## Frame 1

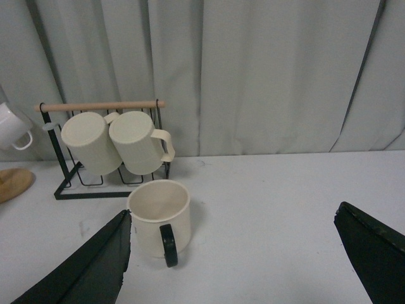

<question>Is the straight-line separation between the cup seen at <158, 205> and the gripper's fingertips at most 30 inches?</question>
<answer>Yes.</answer>
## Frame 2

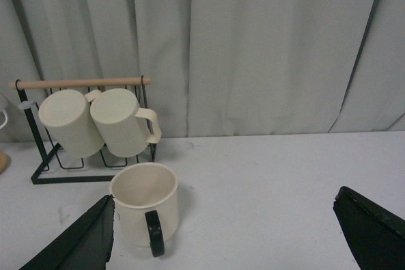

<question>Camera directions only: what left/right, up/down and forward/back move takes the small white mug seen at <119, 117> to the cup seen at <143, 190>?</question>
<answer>Right by 1 inch, down by 5 inches, forward by 1 inch.</answer>
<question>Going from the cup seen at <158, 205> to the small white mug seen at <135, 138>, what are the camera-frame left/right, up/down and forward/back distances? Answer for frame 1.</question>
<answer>Left by 1 inch, up by 5 inches, back by 1 inch.</answer>
